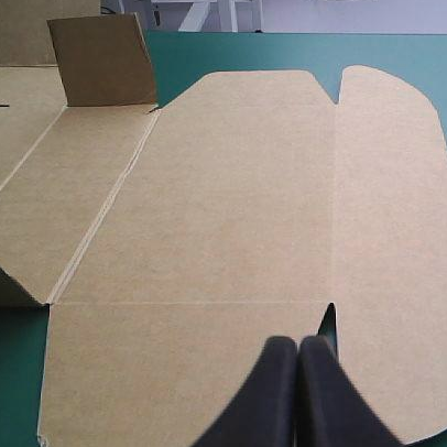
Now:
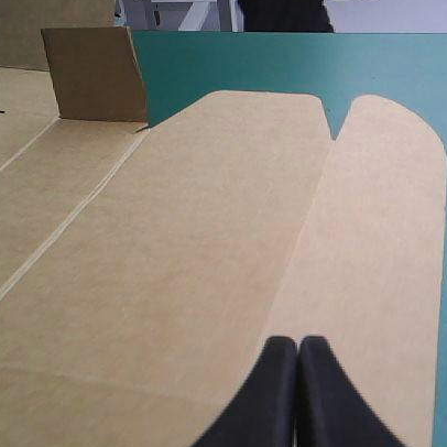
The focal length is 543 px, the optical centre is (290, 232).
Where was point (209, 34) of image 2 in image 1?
[210, 35]
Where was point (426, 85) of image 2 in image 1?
[427, 85]
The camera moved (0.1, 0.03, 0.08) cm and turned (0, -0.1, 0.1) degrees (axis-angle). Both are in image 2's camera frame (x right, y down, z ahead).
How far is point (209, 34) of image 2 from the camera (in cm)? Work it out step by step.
In image 1: (210, 35)
Lens distortion: small
Corrected for the turn = (210, 35) rotated by (0, 0.1, -0.1) degrees = (211, 35)
Parallax in x = 211 - 209 = 2 px, too small to triangulate
Estimated depth ~ 71.7 cm
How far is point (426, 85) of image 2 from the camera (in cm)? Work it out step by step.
In image 1: (427, 85)
Lens distortion: small
Corrected for the turn = (427, 85) rotated by (0, 0.1, -0.1) degrees = (428, 85)
Parallax in x = 428 - 426 = 2 px, too small to triangulate
Estimated depth ~ 59.0 cm
